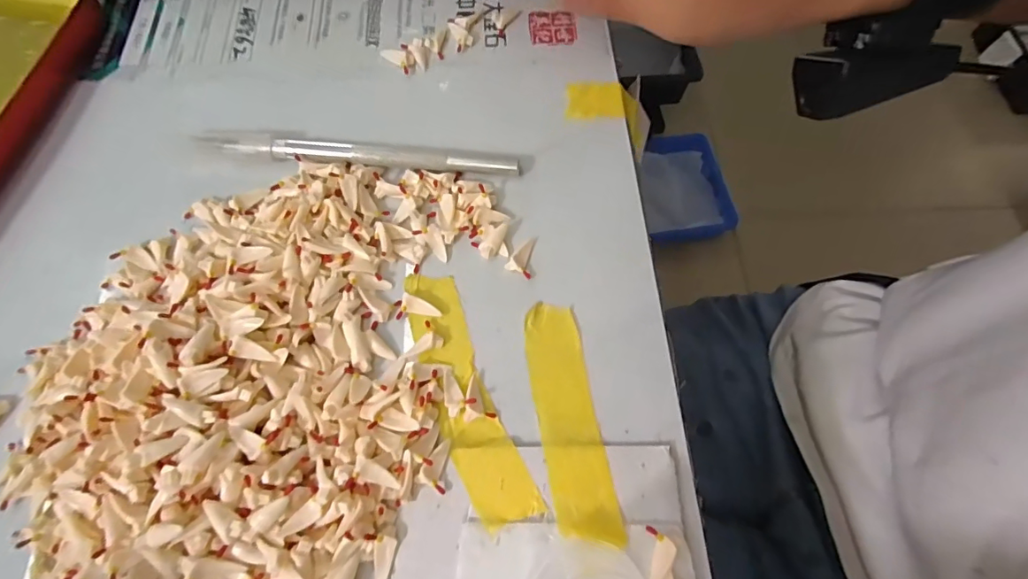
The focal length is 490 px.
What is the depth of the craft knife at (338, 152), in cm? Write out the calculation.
Opposite edges: (197, 140), (521, 165)
Actual span parallel to the image plane ≈ 13.6 cm
Apparent span = √((521 − 197)² + (165 − 140)²) = 325 px
Depth = focal length × actual span / apparent span = 490 × 13.6 / 325 = 20.5 cm
